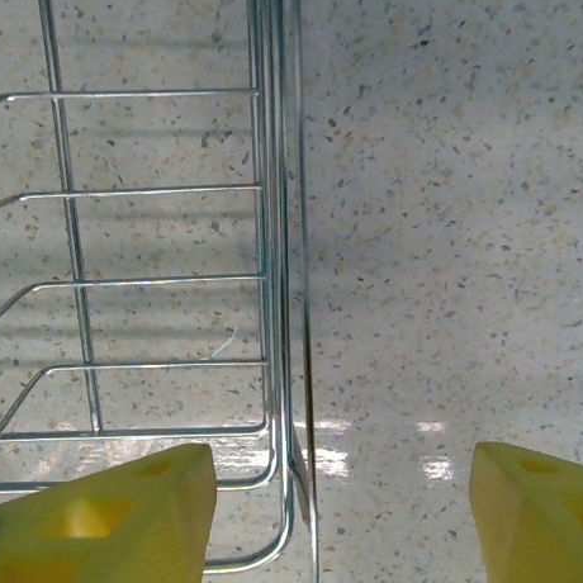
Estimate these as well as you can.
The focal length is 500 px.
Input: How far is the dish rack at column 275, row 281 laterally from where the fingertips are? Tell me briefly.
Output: About 25 mm left, I think.
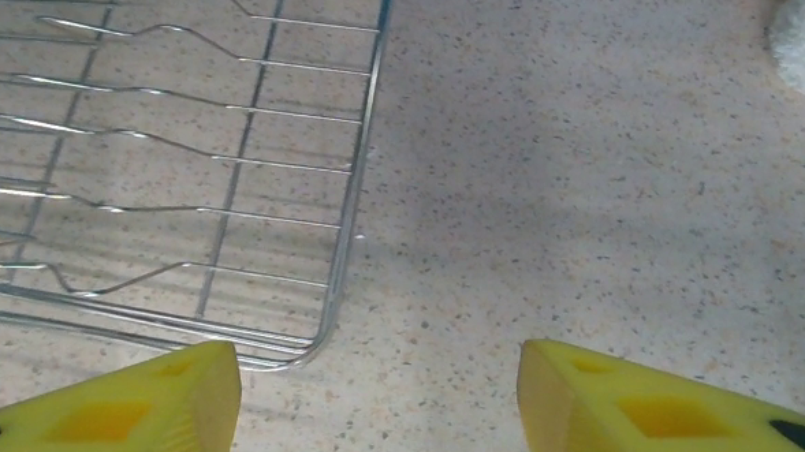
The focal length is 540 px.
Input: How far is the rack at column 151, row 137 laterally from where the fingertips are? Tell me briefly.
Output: About 138 mm left, I think.
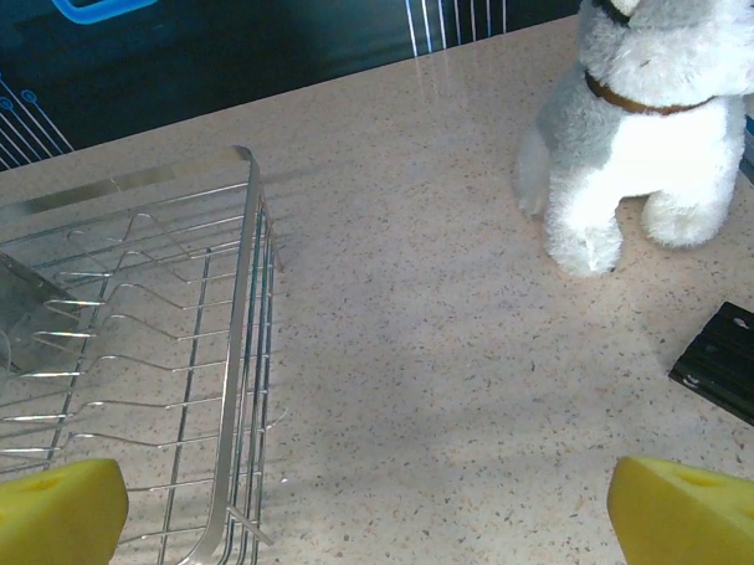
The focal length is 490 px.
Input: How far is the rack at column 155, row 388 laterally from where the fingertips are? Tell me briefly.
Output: About 173 mm left, I think.
